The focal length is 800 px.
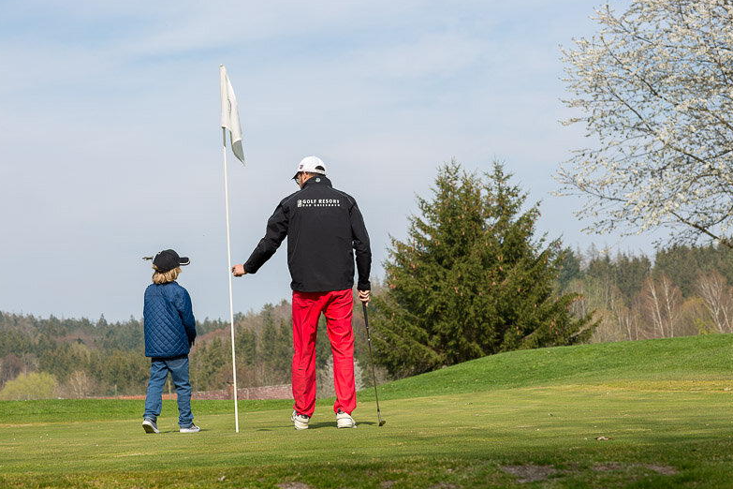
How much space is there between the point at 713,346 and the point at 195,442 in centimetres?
1765

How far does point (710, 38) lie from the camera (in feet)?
66.5

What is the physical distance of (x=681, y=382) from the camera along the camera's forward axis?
15203 millimetres

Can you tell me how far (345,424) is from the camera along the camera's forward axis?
781cm

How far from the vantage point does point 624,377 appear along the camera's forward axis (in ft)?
57.8

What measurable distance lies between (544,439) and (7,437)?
7.31 m

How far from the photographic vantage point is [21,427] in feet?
44.5

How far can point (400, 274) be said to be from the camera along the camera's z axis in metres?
36.6

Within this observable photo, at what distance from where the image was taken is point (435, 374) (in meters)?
24.2

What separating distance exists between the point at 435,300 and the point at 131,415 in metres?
19.6

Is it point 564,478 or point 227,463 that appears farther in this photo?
point 227,463

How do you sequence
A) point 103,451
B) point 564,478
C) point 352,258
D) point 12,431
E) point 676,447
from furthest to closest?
point 12,431, point 352,258, point 103,451, point 676,447, point 564,478

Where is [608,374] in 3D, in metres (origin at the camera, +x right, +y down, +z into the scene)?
(5.91, 3.17, 19.56)

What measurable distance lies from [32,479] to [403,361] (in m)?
33.4

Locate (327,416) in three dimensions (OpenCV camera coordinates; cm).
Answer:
(-53, 230, 1070)

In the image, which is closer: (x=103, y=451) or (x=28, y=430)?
(x=103, y=451)

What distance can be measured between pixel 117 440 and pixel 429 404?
653 centimetres

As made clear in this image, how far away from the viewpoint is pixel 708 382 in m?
15.2

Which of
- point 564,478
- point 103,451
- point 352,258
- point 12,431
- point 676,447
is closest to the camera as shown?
point 564,478

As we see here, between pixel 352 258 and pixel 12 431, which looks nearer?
pixel 352 258

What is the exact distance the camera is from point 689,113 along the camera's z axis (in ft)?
66.4

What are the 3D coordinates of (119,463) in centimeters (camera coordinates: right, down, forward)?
(-166, 147, 539)

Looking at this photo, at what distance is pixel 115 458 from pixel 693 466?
3951 mm
